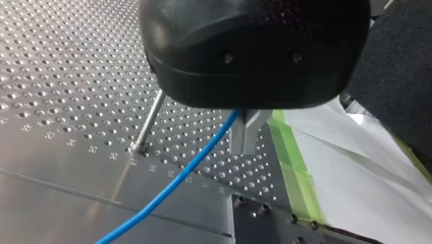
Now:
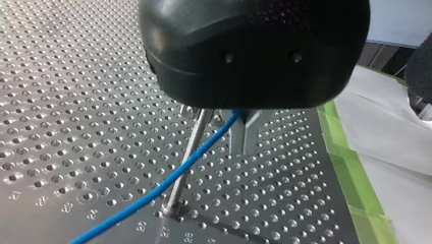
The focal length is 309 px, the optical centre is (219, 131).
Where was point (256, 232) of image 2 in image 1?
[206, 171]
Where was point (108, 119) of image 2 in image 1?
[81, 73]
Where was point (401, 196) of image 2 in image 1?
[322, 161]
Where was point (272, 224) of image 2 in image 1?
[220, 167]
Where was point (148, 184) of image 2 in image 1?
[118, 127]
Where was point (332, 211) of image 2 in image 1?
[267, 164]
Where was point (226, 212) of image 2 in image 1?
[183, 155]
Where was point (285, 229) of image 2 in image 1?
[230, 171]
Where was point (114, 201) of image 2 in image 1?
[90, 136]
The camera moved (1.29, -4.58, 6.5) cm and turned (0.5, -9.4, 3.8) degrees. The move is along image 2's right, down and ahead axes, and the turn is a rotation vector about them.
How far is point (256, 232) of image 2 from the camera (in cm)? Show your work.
Same point in image 1: (206, 171)
Lens distortion: small
With the camera's turn undone = (206, 171) rotated by (-0.5, 9.4, -3.8) degrees = (260, 173)
Disparity in y = 173 - 232 = -59 px
Pixels from centre = 173 - 131 = 42 px
Depth = (focal length * move down - pixels from centre * move ahead) / disparity = (309 * (-4.58) - 42 * 6.5) / (-59) = (-1415.22 - 273) / (-59) = -1688.22 / (-59) = 28.6 cm
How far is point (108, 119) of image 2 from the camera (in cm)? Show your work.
Same point in image 1: (81, 73)
Lens distortion: small
With the camera's turn undone = (81, 73) rotated by (-0.5, 9.4, -3.8) degrees = (135, 86)
Disparity in y = 86 - 119 = -33 px
Pixels from centre = 86 - 131 = -45 px
Depth = (focal length * move down - pixels from centre * move ahead) / disparity = (309 * (-4.58) - (-45) * 6.5) / (-33) = (-1415.22 - (-292.5)) / (-33) = -1122.72 / (-33) = 34.0 cm
